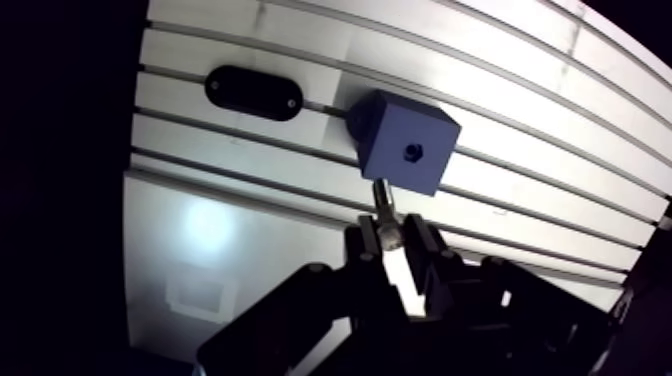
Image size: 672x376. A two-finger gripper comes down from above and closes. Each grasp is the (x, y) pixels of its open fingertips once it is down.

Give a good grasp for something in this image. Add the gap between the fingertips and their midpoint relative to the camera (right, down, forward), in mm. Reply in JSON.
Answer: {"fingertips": [[247, 121], [262, 60]], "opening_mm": 66, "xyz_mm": [-69, -104, 384]}

